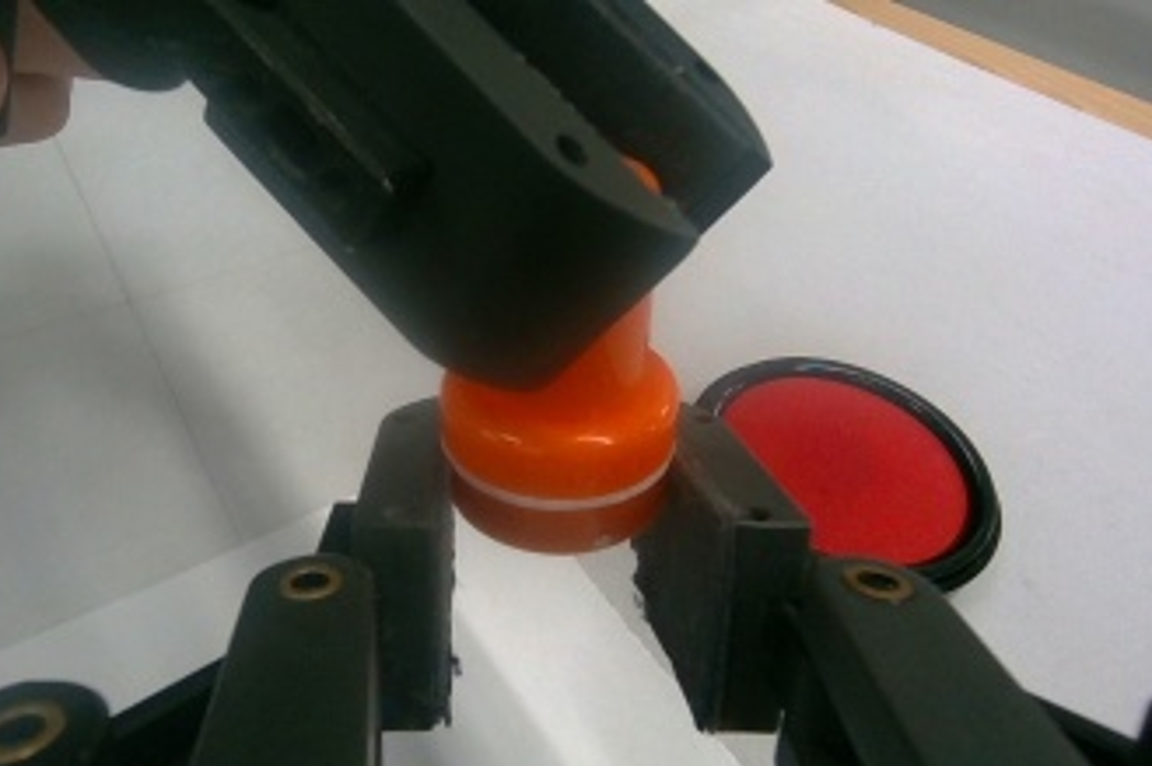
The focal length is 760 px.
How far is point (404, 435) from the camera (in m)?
0.09
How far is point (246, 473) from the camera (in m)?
0.18
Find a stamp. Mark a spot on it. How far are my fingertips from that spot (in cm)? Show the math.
Where the fingertips would meet: at (538, 463), depth ≈ 11.2 cm
Stamp: at (561, 442), depth ≈ 7.5 cm
Forward = object depth − fingertip depth = 7.5 − 11.2 = -3.7 cm
Right of the fingertips ≈ -0.1 cm
Down from the fingertips ≈ -0.4 cm
Total distance = √(forward² + right² + down²) = √((-3.7)² + (-0.1)² + (-0.4)²) = 3.7 cm
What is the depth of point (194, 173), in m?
0.27
